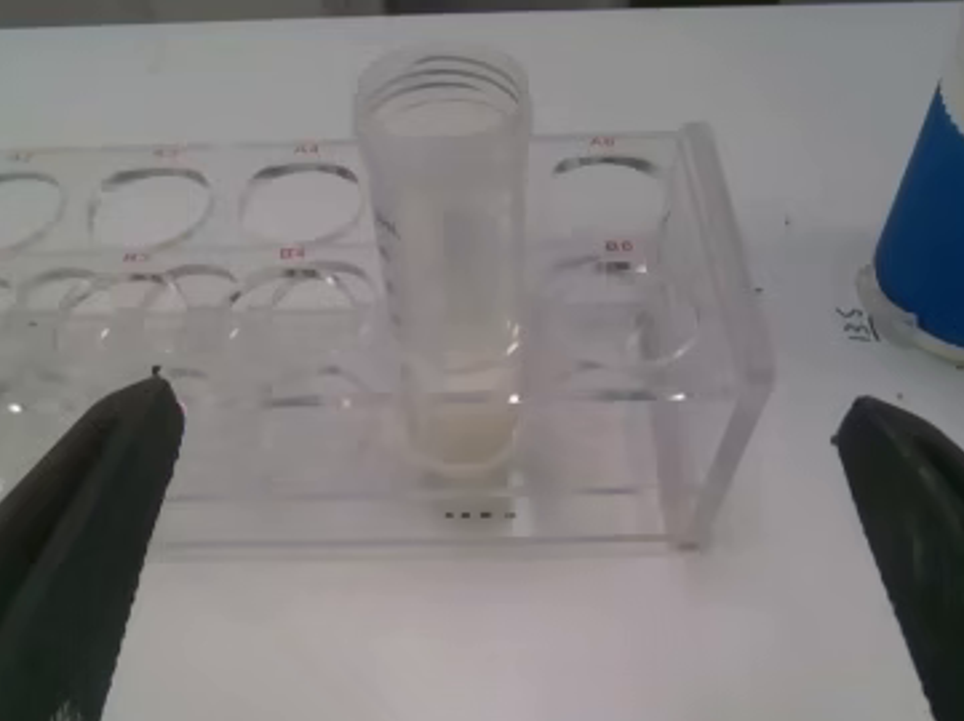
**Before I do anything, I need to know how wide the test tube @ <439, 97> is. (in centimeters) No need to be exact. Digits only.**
3

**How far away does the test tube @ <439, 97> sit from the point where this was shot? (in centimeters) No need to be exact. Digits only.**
15

